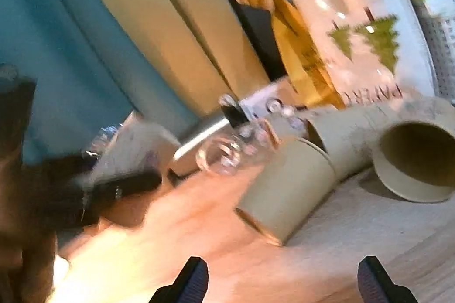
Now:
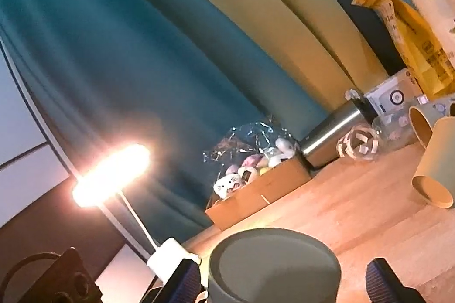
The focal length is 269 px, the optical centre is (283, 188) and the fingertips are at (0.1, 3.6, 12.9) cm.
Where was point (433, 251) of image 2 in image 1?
[247, 299]
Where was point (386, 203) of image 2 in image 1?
[223, 228]
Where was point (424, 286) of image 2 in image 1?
out of view
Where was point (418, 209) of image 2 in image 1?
[250, 241]
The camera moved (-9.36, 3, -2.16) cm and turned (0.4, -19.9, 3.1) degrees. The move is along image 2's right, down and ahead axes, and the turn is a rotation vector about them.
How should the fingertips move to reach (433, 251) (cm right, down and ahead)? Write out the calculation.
In image 1: (247, 299)
Lens distortion: too large to triangulate
Estimated depth ~ 21.8 cm
Right of the camera ~ 14.0 cm
Down from the camera ~ 5.9 cm
From the fingertips = (right, down, depth) - fingertips = (14.0, 5.9, 21.8) - (0.1, 3.6, 12.9) = (13.9, 2.3, 8.9) cm
Between the fingers? no
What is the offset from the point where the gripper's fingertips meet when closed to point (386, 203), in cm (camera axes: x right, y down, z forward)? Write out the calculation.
In image 1: (223, 228)
Lens distortion: too large to triangulate
Estimated depth ~ 32.9 cm
Right of the camera ~ 13.2 cm
Down from the camera ~ 1.9 cm
From the fingertips = (right, down, depth) - fingertips = (13.2, 1.9, 32.9) - (0.1, 3.6, 12.9) = (13.1, -1.7, 20.0) cm
Between the fingers? no
